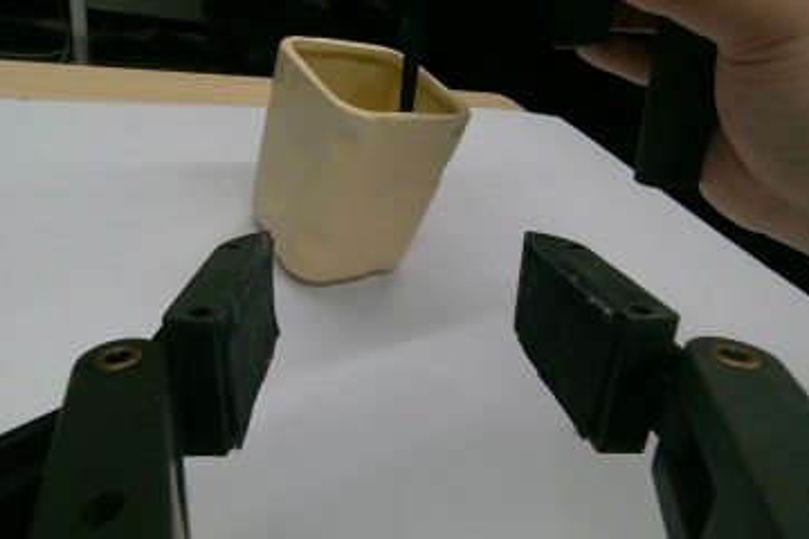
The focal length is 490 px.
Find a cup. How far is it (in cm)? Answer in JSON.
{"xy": [353, 156], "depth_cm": 22.1}
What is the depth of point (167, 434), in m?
0.058
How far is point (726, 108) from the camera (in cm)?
15.7
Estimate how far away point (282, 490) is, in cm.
19.3
